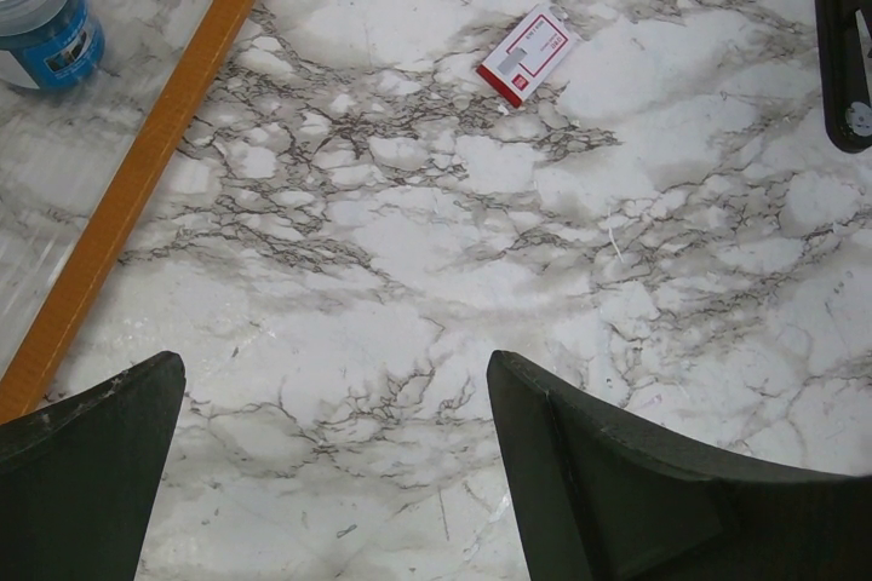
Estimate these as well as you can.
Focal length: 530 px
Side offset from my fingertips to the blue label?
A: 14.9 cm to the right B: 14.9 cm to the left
B

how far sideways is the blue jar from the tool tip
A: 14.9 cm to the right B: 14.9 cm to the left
B

